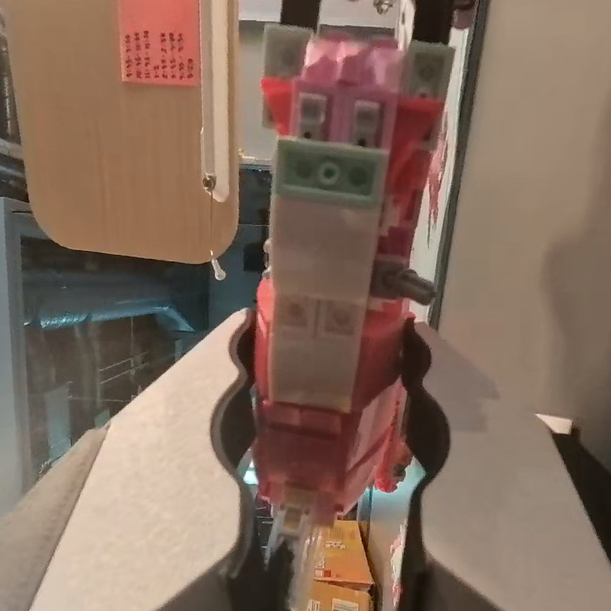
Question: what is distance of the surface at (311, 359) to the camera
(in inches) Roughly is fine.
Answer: 4 inches or so.

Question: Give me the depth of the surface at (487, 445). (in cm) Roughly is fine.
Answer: 9 centimeters or so.

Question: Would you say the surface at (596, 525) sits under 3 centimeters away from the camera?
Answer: no

